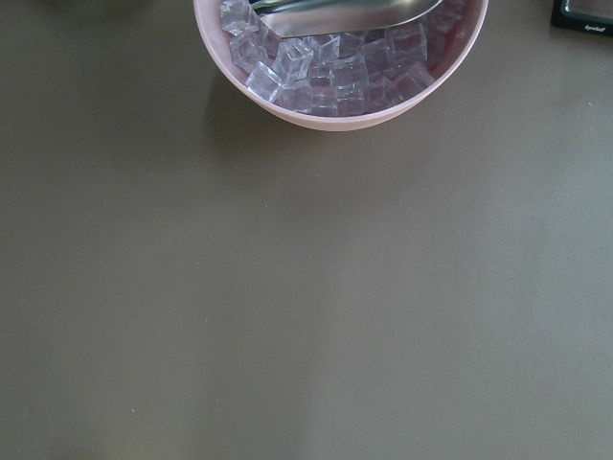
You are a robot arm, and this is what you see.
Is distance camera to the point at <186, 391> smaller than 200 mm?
nope
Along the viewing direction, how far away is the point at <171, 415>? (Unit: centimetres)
About 36.5 cm from the camera.
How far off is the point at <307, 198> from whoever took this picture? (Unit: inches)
Roughly 15.0 in from the viewpoint.
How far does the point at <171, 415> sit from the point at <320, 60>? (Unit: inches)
That's roughly 12.1 in.
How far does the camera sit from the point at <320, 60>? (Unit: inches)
I'd say 13.1 in.
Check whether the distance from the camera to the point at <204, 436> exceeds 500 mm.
nope
